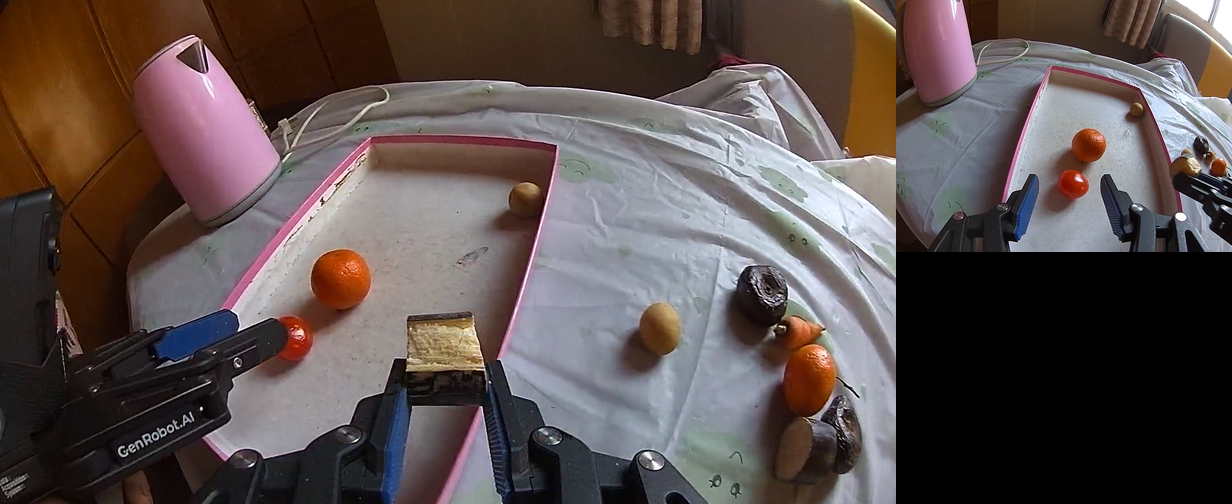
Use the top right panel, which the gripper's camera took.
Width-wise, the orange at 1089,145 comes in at 1.5in.
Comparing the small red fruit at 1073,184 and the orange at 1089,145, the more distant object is the orange.
